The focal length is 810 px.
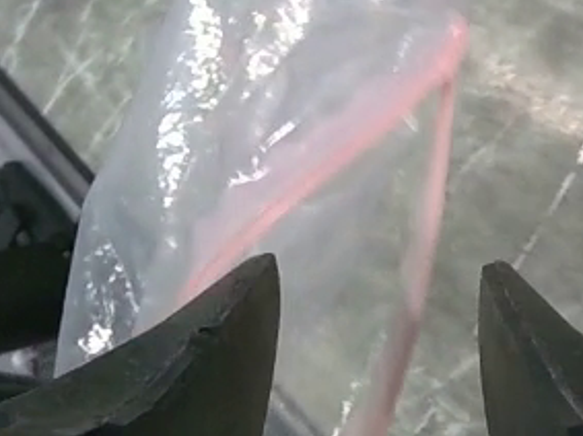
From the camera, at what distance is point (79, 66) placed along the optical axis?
1.712 feet

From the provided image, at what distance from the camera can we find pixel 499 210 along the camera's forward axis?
32.0 cm

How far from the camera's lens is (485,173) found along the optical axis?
322 millimetres

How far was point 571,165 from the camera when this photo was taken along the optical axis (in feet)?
0.96

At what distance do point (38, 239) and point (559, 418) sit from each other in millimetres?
512

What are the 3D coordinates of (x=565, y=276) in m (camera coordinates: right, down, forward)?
(0.105, 0.023, 0.303)

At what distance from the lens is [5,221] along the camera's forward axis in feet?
1.91

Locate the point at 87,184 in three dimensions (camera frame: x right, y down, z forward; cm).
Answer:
(-12.7, -2.2, 53.2)

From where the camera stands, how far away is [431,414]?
36.1cm

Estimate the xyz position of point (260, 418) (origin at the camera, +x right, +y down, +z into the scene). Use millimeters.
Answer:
(-4, 31, 131)

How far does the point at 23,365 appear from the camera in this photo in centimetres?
53.4

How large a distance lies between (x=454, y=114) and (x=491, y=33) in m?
0.04

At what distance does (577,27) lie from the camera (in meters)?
0.28

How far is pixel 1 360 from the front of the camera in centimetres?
53.5
